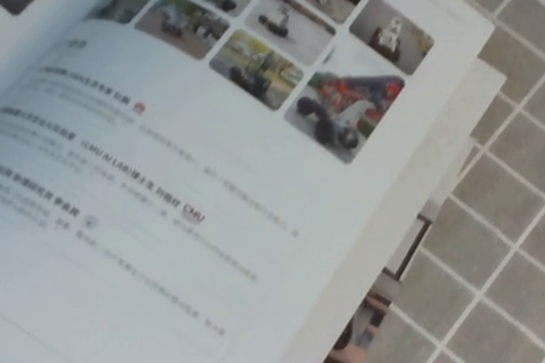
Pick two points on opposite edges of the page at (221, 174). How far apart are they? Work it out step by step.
Actual span ≈ 18.4 cm
Edge pixels: (47, 57), (345, 258)
Apparent span = sqrt((345 - 47)^2 + (258 - 57)^2) = 359 px
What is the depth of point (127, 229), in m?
0.386
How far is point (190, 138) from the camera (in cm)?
40.7
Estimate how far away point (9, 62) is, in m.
0.453
